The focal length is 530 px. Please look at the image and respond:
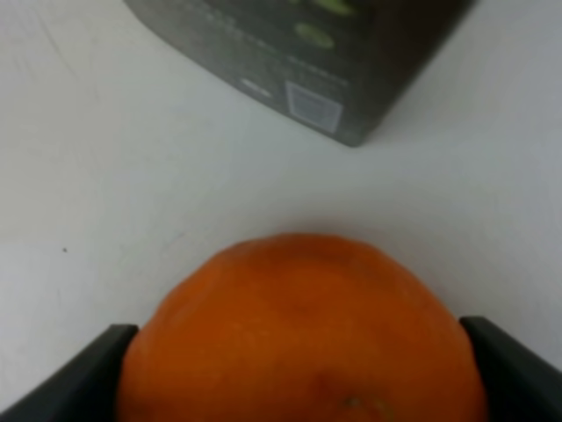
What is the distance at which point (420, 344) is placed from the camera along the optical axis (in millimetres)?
86

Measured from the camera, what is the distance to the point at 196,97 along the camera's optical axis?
0.145 metres

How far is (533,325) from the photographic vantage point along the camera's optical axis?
0.141m

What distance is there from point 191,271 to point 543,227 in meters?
0.095

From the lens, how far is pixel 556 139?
143 millimetres

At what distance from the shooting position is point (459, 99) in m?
0.144

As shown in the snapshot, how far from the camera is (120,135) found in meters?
0.145

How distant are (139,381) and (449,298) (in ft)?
0.284

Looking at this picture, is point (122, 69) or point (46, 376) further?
point (122, 69)

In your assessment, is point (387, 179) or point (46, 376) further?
point (387, 179)

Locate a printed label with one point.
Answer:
(335, 54)

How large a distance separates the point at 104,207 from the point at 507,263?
0.109m

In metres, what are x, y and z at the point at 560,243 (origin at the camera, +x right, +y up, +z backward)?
(0.075, -0.008, -0.142)

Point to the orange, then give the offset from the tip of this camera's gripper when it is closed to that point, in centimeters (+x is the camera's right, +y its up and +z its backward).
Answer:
(298,335), offset (-0.2, 1.2, 3.6)

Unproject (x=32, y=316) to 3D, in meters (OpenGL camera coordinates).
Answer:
(-0.066, -0.027, -0.143)

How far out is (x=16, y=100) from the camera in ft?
0.478

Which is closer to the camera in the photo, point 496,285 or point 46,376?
point 46,376

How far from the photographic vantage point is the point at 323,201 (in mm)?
143

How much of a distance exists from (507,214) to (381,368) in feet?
0.258
